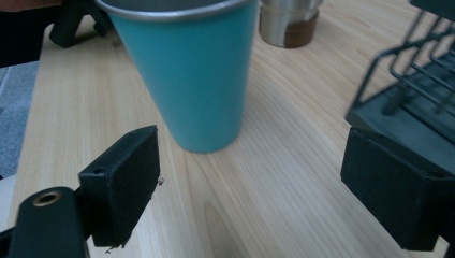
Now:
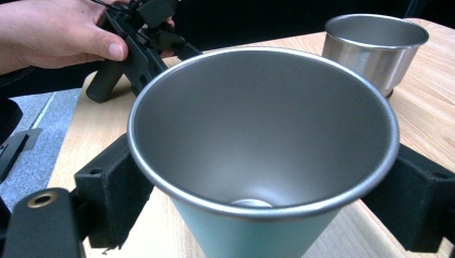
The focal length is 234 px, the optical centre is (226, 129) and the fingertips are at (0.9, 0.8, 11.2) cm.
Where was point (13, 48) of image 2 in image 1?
out of view
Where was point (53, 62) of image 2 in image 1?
[9, 4]
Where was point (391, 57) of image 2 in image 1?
out of view
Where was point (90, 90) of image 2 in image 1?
[54, 35]
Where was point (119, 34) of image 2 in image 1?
out of view
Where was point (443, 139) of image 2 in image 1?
[356, 50]
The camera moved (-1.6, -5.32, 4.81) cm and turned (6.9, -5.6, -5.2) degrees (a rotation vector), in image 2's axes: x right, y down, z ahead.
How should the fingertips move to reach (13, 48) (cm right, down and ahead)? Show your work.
Same point in image 1: out of view, so can't triangulate
Depth: about 21.2 cm
Right of the camera: about -19.5 cm
Down from the camera: about -7.4 cm
From the fingertips = (right, down, depth) - fingertips = (-19.5, -7.4, 21.2) - (0.9, 0.8, 11.2) = (-20.4, -8.2, 10.0) cm
Between the fingers? no
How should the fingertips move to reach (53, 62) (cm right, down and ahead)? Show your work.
Same point in image 1: (9, 4)
Lens distortion: small
With the camera's turn undone = (9, 4) rotated by (-6.9, 5.6, 5.2) degrees = (67, 30)
Disparity in y = 30 - 62 = -32 px
Pixels from centre = 30 - 129 = -99 px
Depth = (focal length * move down - pixels from centre * move ahead) / disparity = (234 * (-5.32) - (-99) * 4.81) / (-32) = (-1244.88 - (-476.19)) / (-32) = -768.69 / (-32) = 24.0 cm
Right of the camera: about -18.1 cm
Down from the camera: about -6.9 cm
From the fingertips = (right, down, depth) - fingertips = (-18.1, -6.9, 24.0) - (0.9, 0.8, 11.2) = (-19.0, -7.7, 12.8) cm
Between the fingers? no
